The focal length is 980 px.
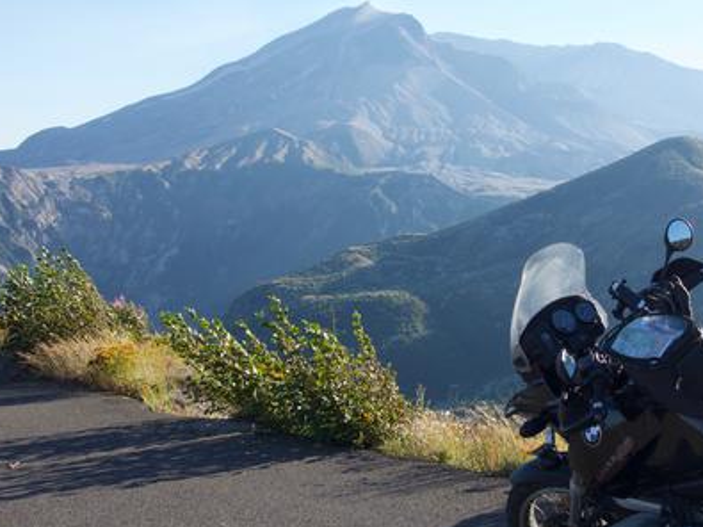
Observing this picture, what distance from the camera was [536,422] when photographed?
4163mm

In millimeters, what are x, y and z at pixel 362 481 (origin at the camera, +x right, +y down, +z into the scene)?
(79, 1499, 6741)

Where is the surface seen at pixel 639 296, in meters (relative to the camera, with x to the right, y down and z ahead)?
(1.20, 0.14, 3.96)

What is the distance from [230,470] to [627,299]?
402 centimetres

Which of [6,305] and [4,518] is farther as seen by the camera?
[6,305]

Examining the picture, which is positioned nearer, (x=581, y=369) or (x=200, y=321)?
(x=581, y=369)

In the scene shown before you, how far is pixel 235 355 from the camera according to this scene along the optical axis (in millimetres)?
9279

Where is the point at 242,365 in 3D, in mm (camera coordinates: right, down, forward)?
(-977, 945, 9187)

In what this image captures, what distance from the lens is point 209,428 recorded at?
8.69 m

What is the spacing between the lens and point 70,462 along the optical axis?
25.6ft

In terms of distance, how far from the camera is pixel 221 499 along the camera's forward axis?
6545 millimetres

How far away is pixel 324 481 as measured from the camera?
6.80 meters

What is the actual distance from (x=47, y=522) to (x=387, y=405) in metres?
2.81

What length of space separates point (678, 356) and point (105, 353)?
8293mm

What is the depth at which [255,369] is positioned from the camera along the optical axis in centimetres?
904

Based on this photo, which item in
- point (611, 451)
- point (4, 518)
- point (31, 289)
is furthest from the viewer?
point (31, 289)

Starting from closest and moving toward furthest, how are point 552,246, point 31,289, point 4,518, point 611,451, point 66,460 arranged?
point 611,451 → point 552,246 → point 4,518 → point 66,460 → point 31,289

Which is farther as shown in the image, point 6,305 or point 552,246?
point 6,305

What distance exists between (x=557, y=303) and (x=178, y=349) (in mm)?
6515

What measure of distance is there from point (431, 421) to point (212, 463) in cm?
181

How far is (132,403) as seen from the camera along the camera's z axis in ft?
32.9

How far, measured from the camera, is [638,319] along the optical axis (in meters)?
3.77

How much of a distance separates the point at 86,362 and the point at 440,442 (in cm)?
519
